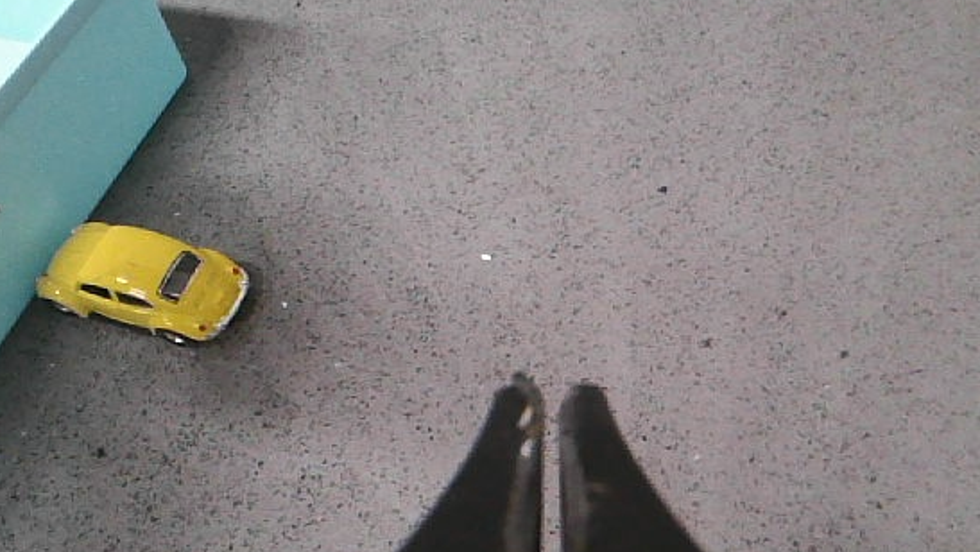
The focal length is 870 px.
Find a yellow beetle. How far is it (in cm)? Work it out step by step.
Position in the image: (135, 275)
Edges: (55, 256), (237, 308)
Size in pixels = √((237 - 55)² + (308 - 256)²) = 189 px
Physical size ≈ 9.9 cm
Depth = focal length · physical size / size in pixels = 870 · 9.9 / 189 = 45.6 cm
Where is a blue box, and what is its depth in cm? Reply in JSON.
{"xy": [72, 60], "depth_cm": 46.0}
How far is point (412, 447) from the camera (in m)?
0.396
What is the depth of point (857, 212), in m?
0.441
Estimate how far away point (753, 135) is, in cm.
47.8
